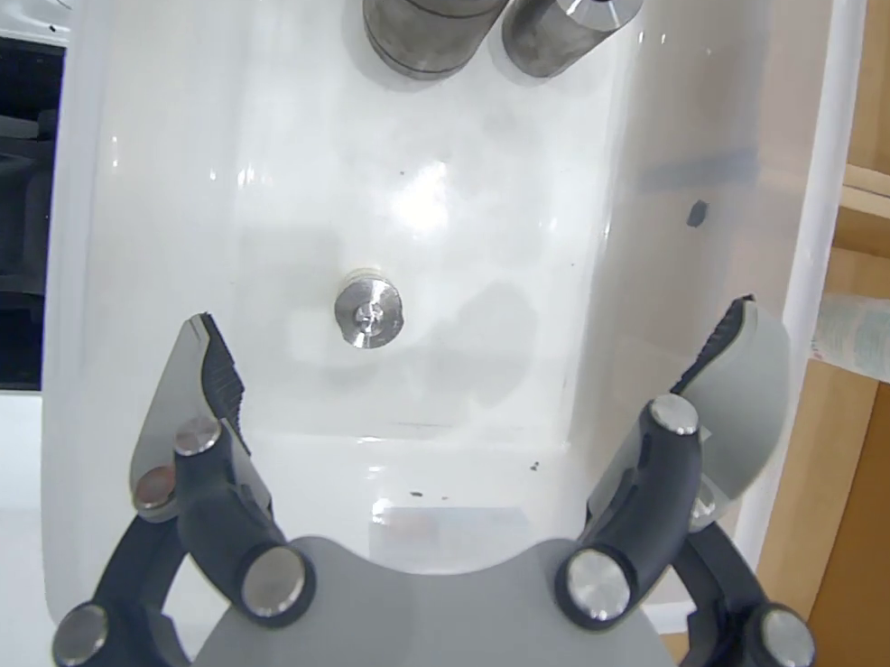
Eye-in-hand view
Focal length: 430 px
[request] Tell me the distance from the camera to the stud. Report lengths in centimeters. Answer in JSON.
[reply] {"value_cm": 15.0}
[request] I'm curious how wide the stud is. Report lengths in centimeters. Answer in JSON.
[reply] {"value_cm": 2.4}
